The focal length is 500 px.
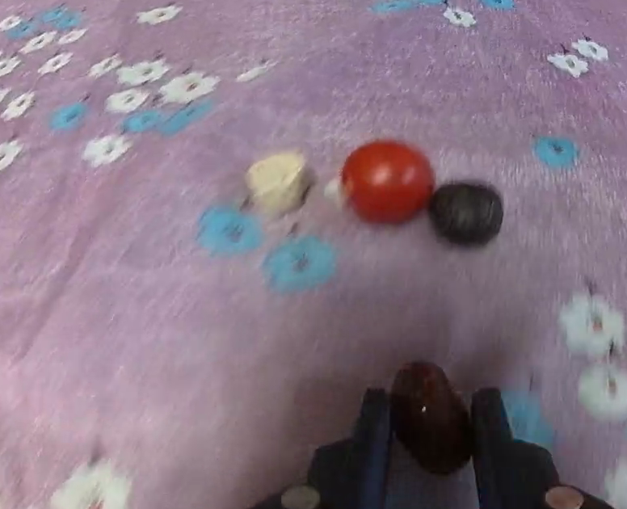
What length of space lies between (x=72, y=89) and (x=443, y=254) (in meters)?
0.20

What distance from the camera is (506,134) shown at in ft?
0.66

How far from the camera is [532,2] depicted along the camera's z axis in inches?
11.12

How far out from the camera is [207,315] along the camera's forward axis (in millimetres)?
153

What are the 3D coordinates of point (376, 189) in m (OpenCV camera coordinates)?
(0.019, -0.020, 0.154)

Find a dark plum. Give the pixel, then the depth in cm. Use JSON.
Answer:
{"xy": [467, 214], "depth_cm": 15.4}

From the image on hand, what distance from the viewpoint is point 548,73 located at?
23.2 centimetres

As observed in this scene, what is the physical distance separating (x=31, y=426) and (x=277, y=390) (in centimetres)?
8.3

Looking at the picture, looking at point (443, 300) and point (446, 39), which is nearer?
point (443, 300)

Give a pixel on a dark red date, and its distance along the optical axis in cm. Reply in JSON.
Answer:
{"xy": [431, 428], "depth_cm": 10.7}

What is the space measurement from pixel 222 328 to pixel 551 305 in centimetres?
10.8

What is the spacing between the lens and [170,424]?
0.13 meters

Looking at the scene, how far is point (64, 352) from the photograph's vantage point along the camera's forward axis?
0.481 ft

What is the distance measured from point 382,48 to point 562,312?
0.527ft

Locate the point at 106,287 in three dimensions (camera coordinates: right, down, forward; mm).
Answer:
(-72, 10, 160)

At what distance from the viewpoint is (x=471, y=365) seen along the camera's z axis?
141 mm

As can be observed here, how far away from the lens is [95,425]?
0.13m

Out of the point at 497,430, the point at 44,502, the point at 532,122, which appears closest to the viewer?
the point at 497,430

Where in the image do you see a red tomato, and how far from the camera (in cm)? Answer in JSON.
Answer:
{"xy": [389, 182], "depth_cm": 15.3}

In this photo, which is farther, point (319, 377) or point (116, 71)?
point (116, 71)
